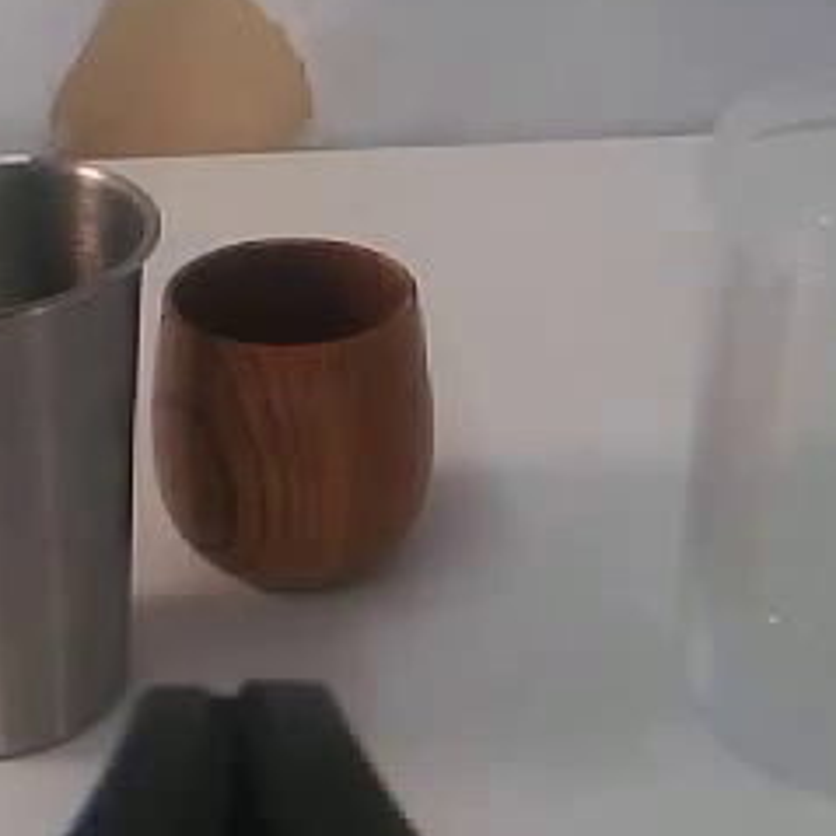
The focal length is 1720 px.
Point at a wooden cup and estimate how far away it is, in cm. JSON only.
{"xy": [292, 362], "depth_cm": 42.2}
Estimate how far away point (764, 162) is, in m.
0.363
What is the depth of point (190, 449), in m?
0.449
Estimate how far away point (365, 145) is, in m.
0.765
